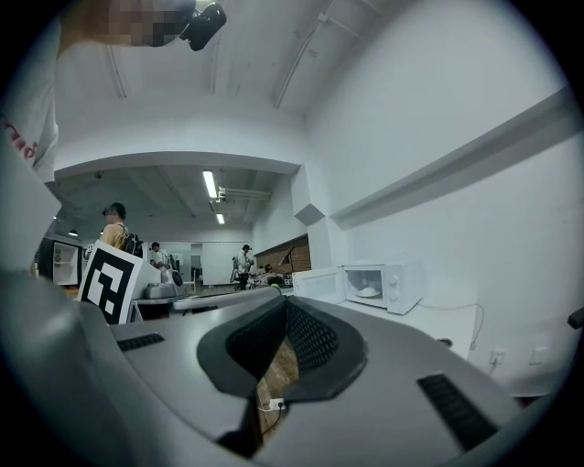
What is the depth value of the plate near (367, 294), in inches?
Looks like 30.2 in.

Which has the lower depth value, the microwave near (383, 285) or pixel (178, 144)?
It looks like the microwave near (383, 285) is nearer.

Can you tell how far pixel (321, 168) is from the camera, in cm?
Around 144.9 cm.

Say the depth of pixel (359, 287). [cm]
It's about 95.8 cm away.

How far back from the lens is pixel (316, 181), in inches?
Its depth is about 55.9 in.

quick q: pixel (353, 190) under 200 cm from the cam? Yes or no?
yes

